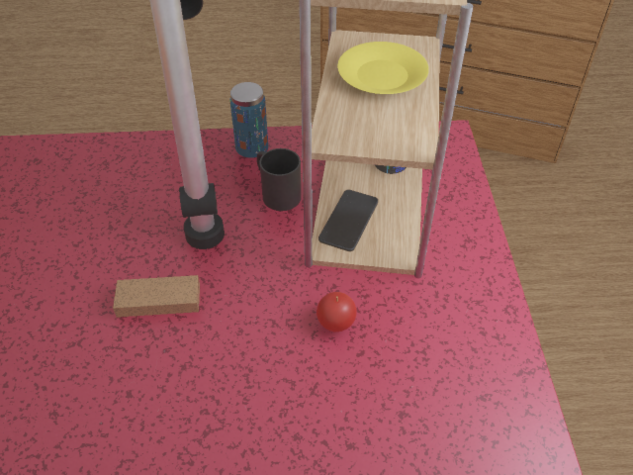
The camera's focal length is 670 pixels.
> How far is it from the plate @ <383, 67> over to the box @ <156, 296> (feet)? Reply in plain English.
The 3D distance between the plate @ <383, 67> and the box @ <156, 296> comes to 1.8 ft.
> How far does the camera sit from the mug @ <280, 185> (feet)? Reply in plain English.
The z-distance from the camera to the mug @ <280, 185> is 4.2 ft.
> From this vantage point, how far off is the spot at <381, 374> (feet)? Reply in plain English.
The distance between the lens and the spot at <381, 374> is 3.5 ft.
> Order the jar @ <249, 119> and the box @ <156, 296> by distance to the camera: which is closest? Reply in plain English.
Between the jar @ <249, 119> and the box @ <156, 296>, the one closer to the camera is the box.
